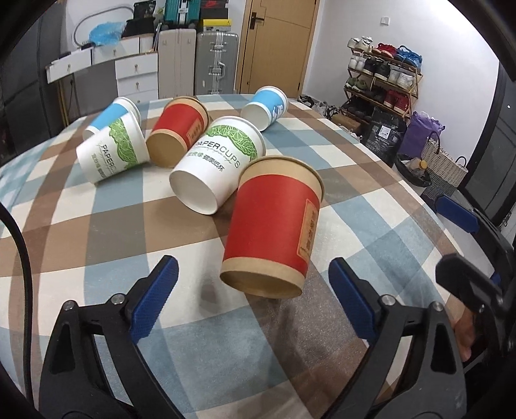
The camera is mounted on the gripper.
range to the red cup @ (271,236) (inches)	4.7
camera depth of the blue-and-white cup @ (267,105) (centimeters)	33.7
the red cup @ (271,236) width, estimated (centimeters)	6.0
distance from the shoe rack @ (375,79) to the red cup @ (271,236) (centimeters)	205.2
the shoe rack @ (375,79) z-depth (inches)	52.2
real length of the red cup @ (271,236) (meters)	0.105
